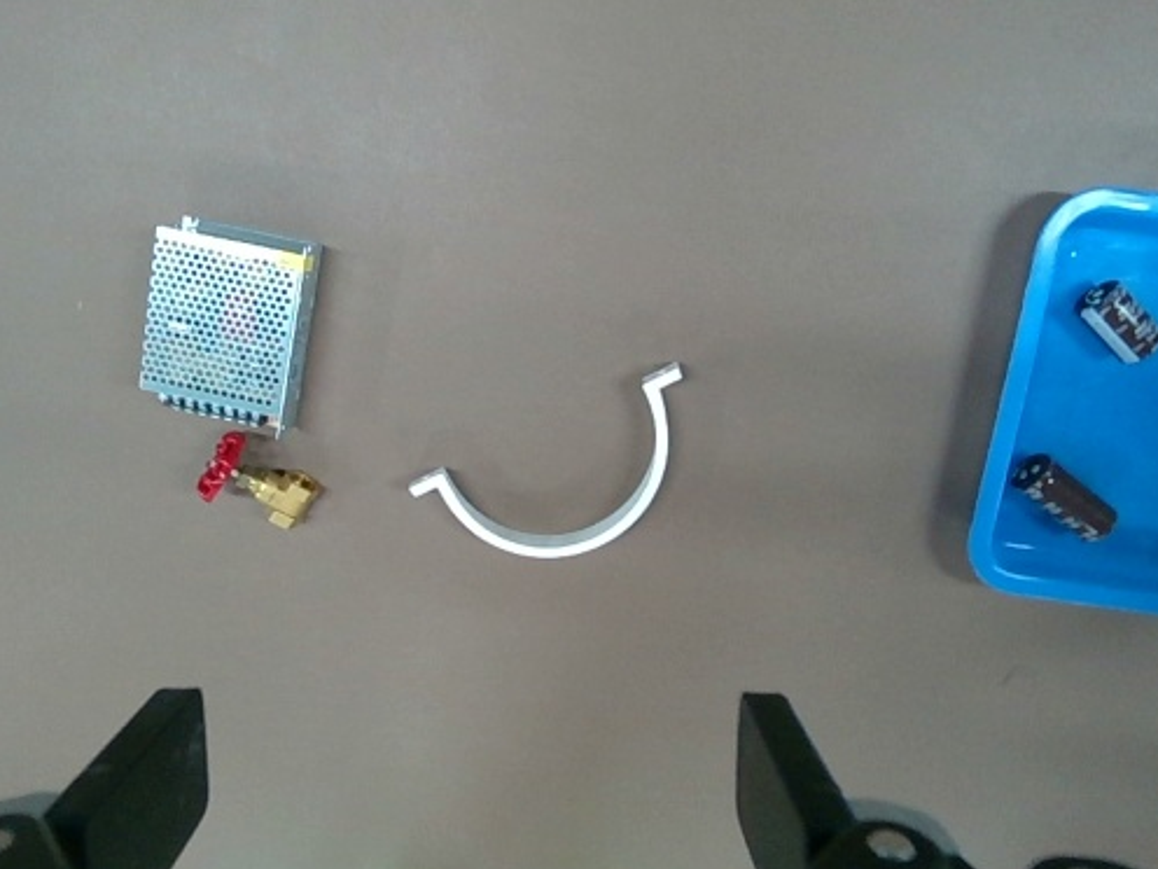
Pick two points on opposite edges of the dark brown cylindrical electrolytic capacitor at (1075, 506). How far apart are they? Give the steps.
True size ~ 6.9 cm
Opposite edges: (1021, 462), (1108, 533)
Size in the image = sqrt((1108 - 1021)**2 + (533 - 462)**2) = 112 px
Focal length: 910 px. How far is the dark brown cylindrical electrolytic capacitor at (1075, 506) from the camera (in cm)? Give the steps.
Depth = focal length * true size / size in the image = 910 * 6.9 / 112 = 56.1 cm
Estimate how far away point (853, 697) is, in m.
0.65
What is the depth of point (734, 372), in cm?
60.8
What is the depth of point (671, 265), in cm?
59.7
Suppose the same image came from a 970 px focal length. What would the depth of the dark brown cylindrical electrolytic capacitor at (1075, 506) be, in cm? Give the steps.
Depth = focal length * true size / size in the image = 970 * 6.9 / 112 = 59.8 cm
